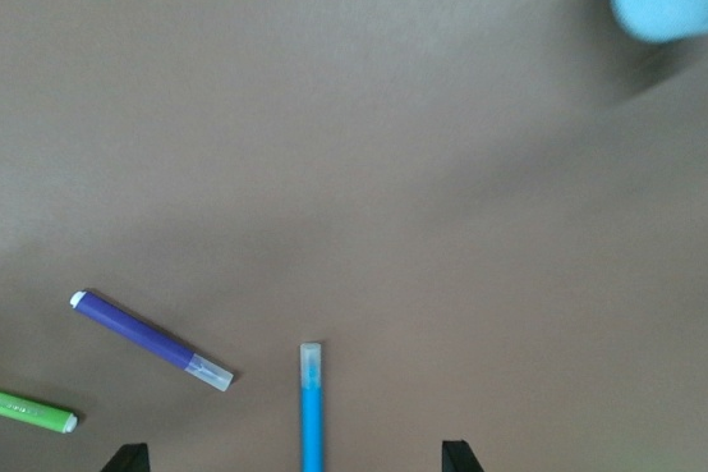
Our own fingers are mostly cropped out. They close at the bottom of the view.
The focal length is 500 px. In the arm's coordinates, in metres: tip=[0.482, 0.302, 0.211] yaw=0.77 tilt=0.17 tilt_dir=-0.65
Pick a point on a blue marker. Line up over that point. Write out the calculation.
Blue marker: pixel (312, 422)
Where the gripper would land: (303, 268)
Error right in the picture: about 0.004 m
Error up in the picture: about -0.125 m
Picture right, in the arm's axes = (cos(yaw), sin(yaw)) = (cos(0.77), sin(0.77)) = (0.718, 0.696)
Picture up, in the arm's axes = (-sin(yaw), cos(yaw)) = (-0.696, 0.718)
Move = error right * picture right + error up * picture up = 0.004 * (0.718, 0.696) + (-0.125) * (-0.696, 0.718) = (0.090, -0.087) m
New position = tip + move = (0.482, 0.302) + (0.090, -0.087) = (0.572, 0.215) m
Length of the move = sqrt(0.090^2 + (-0.087)^2) = 0.125 m
Lined up to begin with (within 0.02 m)? 0.125 >= 0.02, so no
